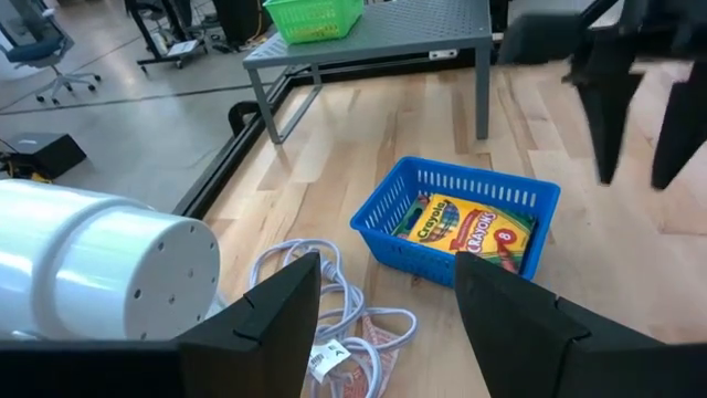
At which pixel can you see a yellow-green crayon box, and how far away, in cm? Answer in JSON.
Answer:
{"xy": [464, 224], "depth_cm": 32.1}

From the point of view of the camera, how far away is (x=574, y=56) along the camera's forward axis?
0.219 m

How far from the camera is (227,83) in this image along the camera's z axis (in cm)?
352.9

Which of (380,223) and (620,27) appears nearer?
(620,27)

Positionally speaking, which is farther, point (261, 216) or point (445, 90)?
point (445, 90)

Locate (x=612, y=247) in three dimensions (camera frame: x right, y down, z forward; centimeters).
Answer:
(22.8, 4.0, 31.6)

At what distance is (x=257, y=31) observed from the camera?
4604 mm

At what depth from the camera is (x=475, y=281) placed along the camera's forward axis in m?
0.091

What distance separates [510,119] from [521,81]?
0.129 m

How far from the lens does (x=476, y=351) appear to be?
9.1 cm

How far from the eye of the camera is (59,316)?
0.205 metres

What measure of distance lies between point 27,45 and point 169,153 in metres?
2.326

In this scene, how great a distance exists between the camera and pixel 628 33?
0.672ft

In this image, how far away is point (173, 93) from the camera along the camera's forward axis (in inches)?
140.37

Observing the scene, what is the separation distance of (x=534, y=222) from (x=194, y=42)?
4957mm

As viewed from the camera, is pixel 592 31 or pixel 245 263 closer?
pixel 592 31

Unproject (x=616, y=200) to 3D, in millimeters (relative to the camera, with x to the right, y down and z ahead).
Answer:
(262, -2, 356)

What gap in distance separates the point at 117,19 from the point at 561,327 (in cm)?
682.8
